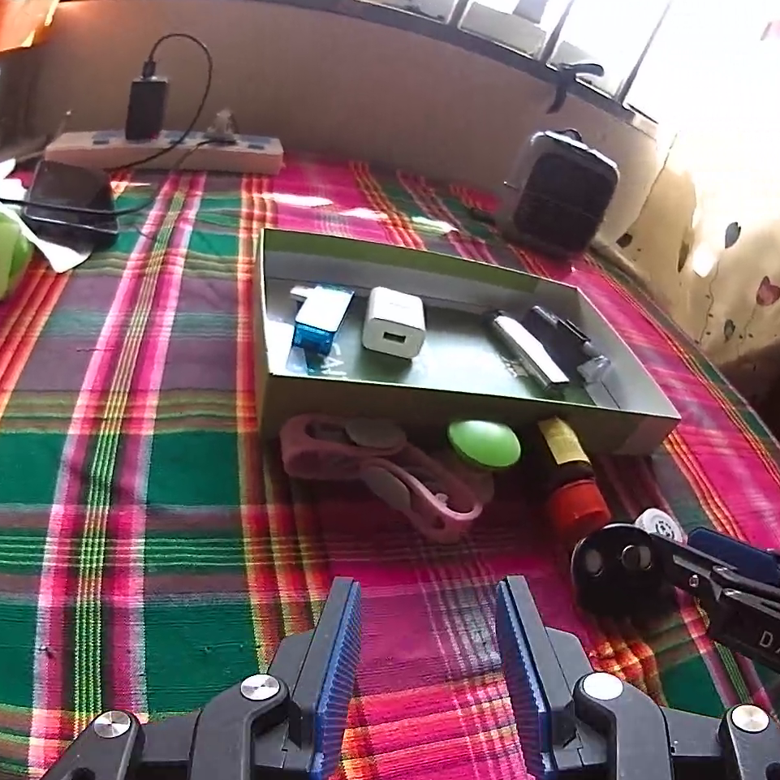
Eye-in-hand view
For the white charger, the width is 3 centimeters.
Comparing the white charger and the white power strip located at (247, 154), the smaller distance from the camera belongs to the white charger.
